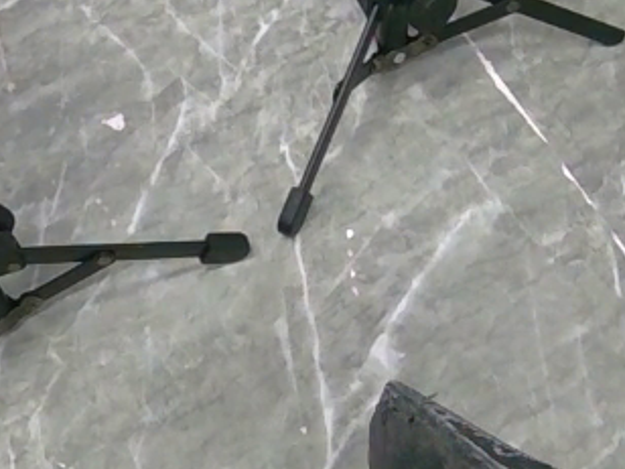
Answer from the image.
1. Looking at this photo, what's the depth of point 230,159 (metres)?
0.434 m
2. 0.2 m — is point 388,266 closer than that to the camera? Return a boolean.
false
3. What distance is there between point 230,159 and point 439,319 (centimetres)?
12.8 cm
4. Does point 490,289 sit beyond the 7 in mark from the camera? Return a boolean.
true
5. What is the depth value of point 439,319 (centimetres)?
38.6 cm
